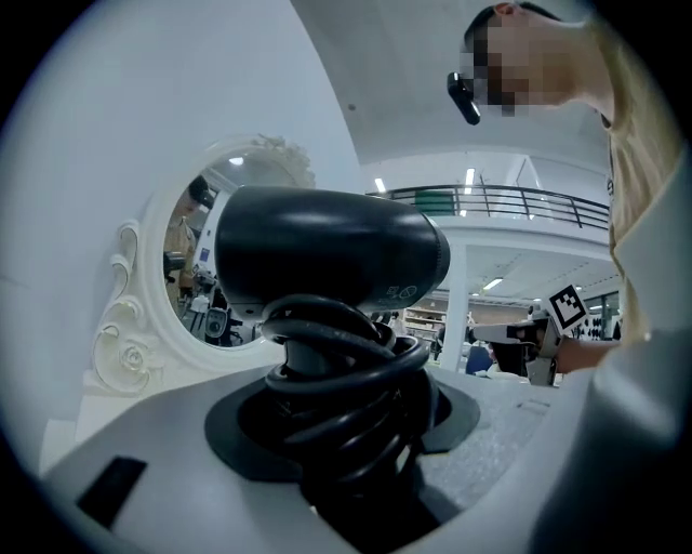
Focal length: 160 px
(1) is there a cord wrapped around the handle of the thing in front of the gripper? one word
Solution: Yes
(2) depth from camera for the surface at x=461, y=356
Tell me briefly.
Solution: Maybe 191.2 cm.
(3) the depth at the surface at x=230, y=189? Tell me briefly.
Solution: It's 34.0 cm away.
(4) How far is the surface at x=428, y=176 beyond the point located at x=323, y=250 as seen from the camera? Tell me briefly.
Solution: by 372.6 cm
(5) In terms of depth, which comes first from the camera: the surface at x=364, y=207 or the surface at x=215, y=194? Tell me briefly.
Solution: Should be the surface at x=364, y=207.
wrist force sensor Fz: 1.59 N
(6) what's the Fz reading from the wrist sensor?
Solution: The wrist force sensor reads 1.59 N on Fz.
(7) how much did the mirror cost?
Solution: I can't tell the mirror's price from a photo.
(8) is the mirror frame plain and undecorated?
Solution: No, it's ornate.
